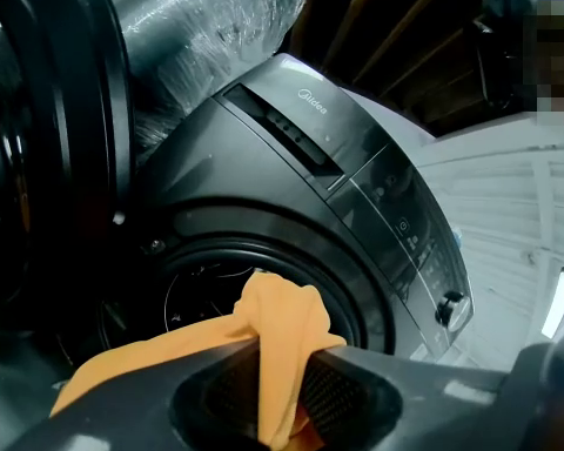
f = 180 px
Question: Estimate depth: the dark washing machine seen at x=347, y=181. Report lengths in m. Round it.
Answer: about 0.19 metres

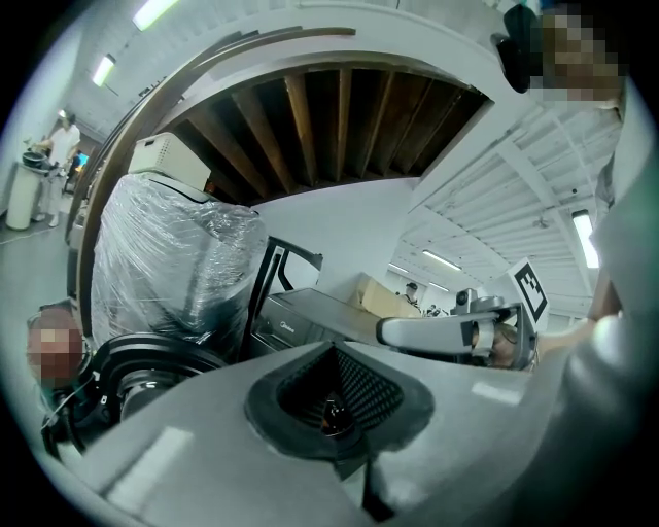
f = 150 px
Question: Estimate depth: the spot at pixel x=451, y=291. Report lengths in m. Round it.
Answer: about 4.50 metres

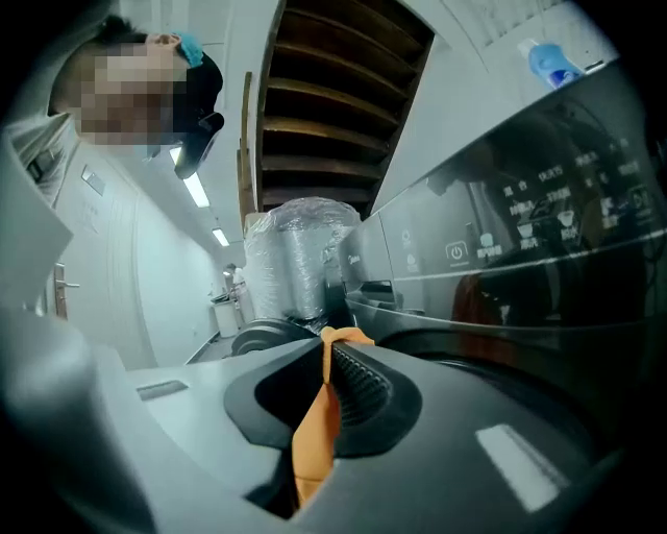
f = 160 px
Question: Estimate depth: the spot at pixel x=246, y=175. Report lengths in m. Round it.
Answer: about 1.30 metres

